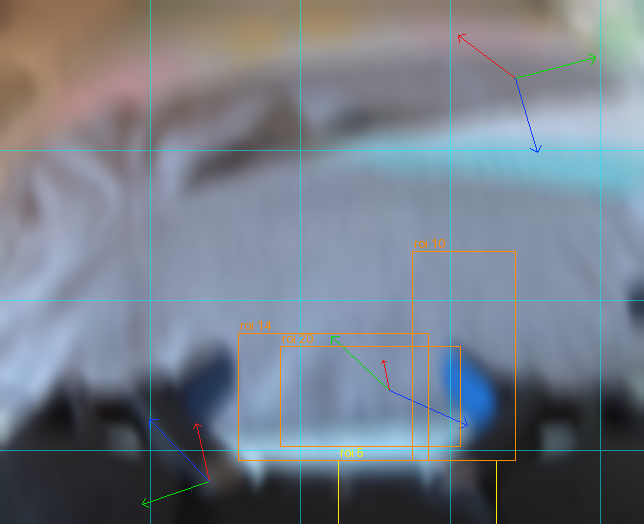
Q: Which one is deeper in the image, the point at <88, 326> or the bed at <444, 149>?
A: The bed at <444, 149>
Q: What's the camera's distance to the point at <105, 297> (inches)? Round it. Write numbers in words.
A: Nine inches
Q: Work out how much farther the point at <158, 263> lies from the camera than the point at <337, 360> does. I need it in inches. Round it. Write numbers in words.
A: Two inches
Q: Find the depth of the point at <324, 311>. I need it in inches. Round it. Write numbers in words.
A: Eight inches
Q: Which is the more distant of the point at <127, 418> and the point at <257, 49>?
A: The point at <257, 49>
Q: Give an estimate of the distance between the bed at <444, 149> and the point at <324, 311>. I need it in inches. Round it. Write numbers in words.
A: Seven inches
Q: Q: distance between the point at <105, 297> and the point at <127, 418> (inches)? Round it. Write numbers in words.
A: Six inches
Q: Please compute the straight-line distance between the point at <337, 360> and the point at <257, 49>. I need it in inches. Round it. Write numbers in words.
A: Twenty-two inches
